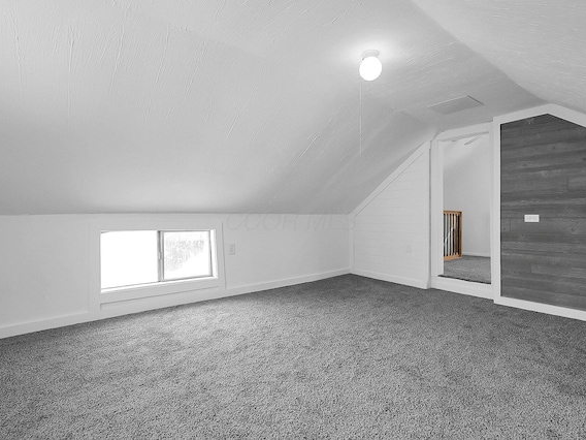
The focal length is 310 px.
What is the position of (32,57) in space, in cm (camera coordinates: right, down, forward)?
(-143, -89, 169)

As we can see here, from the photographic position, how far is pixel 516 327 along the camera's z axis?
2.79 meters

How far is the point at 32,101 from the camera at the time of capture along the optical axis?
1906mm

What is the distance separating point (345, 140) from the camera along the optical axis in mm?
3502

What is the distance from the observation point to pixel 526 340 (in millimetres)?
2507

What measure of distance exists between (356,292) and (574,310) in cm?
219

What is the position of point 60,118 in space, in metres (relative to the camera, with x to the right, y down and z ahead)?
(-1.56, -0.68, 2.06)

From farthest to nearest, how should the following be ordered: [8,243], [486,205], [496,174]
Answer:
[486,205], [496,174], [8,243]

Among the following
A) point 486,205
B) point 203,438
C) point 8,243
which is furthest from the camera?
point 486,205

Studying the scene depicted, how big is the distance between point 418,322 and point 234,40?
2793 mm

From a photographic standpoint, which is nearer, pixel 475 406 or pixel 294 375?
pixel 475 406

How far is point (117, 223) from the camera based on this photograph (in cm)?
322

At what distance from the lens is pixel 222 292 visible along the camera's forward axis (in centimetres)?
388

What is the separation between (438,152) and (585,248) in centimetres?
196

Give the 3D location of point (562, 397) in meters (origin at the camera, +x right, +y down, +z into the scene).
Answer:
(1.49, 0.98, 1.71)

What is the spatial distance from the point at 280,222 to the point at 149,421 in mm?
3201

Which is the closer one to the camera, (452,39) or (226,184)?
(452,39)

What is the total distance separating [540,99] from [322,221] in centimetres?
303

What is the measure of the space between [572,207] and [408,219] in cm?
182

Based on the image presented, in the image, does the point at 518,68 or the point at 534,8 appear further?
the point at 518,68

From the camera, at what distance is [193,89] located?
220cm

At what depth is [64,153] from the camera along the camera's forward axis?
2353mm

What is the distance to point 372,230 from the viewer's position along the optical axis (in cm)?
503
